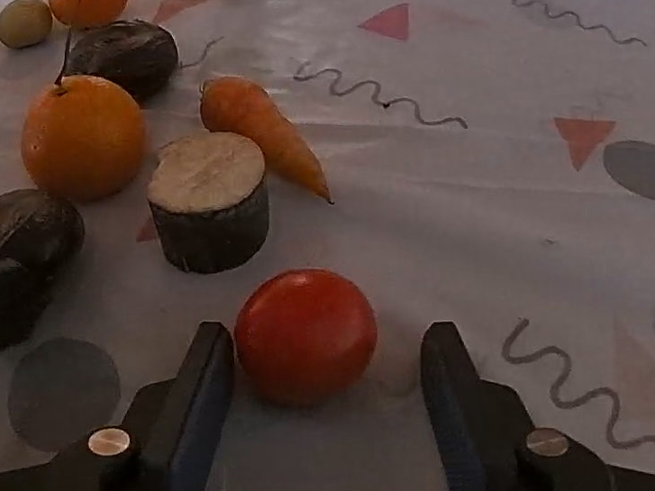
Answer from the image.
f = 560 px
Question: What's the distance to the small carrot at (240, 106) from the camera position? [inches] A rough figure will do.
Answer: About 7 inches from the camera.

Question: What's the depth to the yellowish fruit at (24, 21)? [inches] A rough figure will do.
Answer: Roughly 9 inches.

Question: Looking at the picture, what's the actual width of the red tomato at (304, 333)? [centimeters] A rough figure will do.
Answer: I'd say 3 centimeters.

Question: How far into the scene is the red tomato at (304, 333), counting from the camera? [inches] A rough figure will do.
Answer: It's roughly 4 inches from the lens.

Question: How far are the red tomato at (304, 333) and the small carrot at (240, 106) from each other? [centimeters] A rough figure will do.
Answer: roughly 9 centimeters

